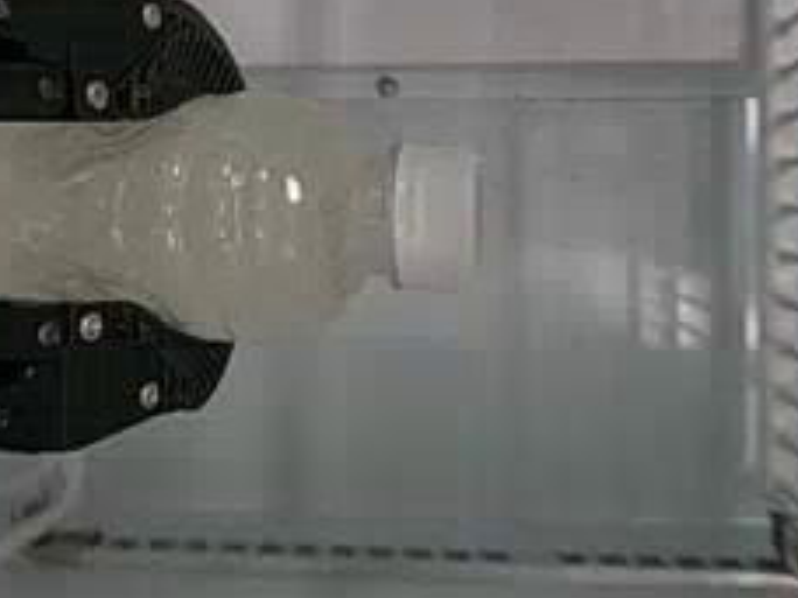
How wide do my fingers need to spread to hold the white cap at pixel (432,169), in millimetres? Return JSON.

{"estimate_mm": 16}

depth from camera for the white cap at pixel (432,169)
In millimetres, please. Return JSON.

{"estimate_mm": 152}

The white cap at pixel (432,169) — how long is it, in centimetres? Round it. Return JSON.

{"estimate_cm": 3}

